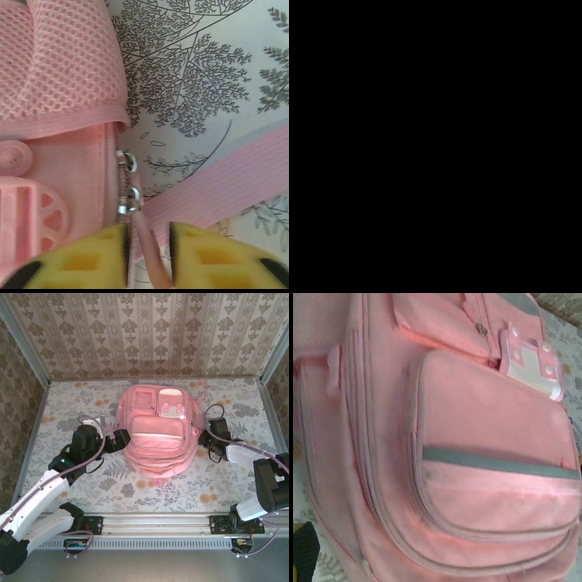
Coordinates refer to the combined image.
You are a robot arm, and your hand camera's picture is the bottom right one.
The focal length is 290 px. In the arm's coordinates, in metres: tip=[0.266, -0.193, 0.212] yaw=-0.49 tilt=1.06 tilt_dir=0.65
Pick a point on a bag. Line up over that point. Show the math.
Bag: pixel (464, 446)
Going straight down, the gripper lands at: (316, 560)
Gap right in the image ≈ 0.064 m
Gap up in the image ≈ 0.076 m
Image right, in the arm's axes = (cos(yaw), sin(yaw)) = (cos(-0.49), sin(-0.49)) = (0.882, -0.471)
Image up, in the arm's axes = (-sin(yaw), cos(yaw)) = (0.471, 0.882)
Move = gap right · image right + gap up · image up = 0.064 · (0.882, -0.471) + 0.076 · (0.471, 0.882) = (0.092, 0.037) m
New position = tip + move = (0.266, -0.193) + (0.092, 0.037) = (0.358, -0.156) m
Distance to move = √(0.092² + 0.037²) = 0.099 m
Lined up to begin with (within 0.02 m)? 0.099 ≥ 0.02, so no
